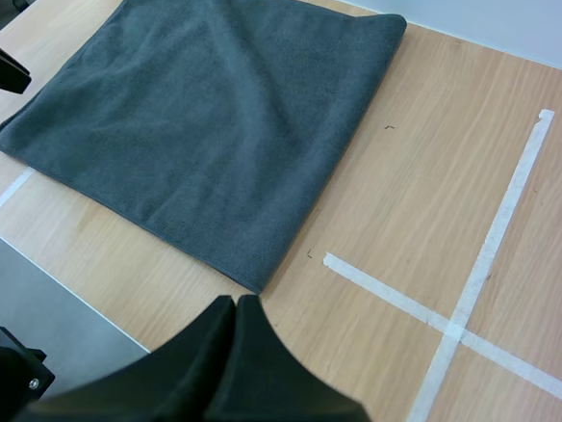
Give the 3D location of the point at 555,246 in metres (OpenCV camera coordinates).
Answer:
(0.231, 0.030, 0.310)

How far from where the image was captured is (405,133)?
1.222 feet

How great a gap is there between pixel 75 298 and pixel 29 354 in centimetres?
5.6

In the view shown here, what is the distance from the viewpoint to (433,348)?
28.9 centimetres

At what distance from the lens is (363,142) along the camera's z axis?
0.373 m

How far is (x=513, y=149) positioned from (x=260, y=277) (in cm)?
26.8

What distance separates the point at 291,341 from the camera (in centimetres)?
30.3

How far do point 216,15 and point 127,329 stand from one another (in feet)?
1.238

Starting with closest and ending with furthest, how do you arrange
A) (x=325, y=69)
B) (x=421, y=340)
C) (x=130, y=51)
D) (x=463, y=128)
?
(x=421, y=340)
(x=463, y=128)
(x=325, y=69)
(x=130, y=51)

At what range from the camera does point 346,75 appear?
40.5 cm

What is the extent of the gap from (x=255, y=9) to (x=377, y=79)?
191 millimetres

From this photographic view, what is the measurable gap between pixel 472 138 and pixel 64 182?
417 millimetres

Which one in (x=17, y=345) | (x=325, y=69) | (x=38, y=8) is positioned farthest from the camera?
(x=38, y=8)

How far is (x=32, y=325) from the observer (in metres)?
0.340

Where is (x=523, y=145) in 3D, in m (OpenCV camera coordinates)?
(0.232, -0.062, 0.352)

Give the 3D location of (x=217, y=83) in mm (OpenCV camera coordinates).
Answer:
(-71, -144, 420)

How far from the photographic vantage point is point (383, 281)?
1.032 ft

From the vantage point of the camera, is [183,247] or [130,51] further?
[130,51]

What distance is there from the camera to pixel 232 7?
471mm

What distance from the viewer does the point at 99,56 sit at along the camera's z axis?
1.516ft

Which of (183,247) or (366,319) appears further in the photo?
(183,247)

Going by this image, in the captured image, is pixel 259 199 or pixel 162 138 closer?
pixel 259 199

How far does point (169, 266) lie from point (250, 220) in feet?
0.280
